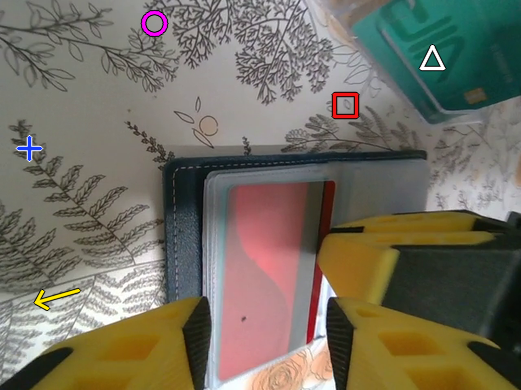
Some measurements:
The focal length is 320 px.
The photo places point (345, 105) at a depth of 15.1cm.
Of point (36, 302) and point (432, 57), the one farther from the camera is point (432, 57).
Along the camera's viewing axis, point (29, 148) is 8.9cm out.
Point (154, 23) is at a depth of 9.9cm.
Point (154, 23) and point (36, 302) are 9.5cm apart.
